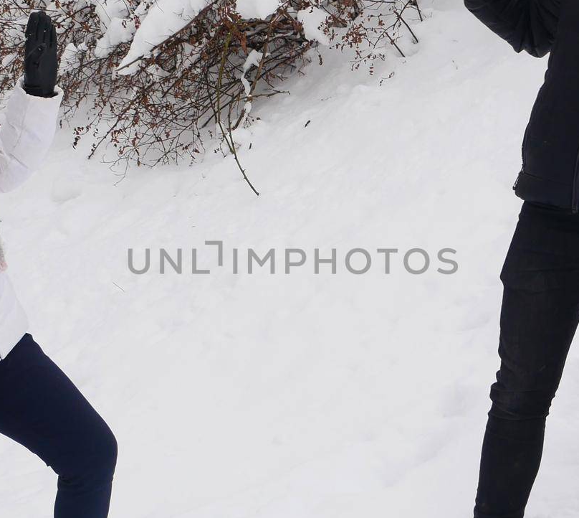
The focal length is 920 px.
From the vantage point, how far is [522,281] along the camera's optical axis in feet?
7.35

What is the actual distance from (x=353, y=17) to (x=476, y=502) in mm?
3801

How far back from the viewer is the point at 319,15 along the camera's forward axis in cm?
544

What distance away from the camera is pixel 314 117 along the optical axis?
5.82 metres

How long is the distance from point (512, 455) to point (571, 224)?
61 cm

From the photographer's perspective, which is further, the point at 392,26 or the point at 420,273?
the point at 392,26

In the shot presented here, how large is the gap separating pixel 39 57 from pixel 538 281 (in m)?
1.33

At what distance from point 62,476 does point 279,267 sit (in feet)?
8.02

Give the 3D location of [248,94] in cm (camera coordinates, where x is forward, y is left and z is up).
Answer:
(594, 26, 106)

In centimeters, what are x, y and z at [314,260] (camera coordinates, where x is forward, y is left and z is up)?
(464, -13, -1)

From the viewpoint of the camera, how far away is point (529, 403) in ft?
7.55

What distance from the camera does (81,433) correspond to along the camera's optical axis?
2.32 meters

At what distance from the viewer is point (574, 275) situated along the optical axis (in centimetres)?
221

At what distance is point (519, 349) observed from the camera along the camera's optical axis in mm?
2256

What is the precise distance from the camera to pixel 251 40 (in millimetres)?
6131

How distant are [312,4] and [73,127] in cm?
254

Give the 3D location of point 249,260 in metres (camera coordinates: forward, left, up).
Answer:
(4.85, 0.21, -0.01)

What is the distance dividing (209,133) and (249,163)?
0.77 metres

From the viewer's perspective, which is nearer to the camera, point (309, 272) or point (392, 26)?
point (309, 272)

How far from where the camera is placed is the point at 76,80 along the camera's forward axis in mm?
6594
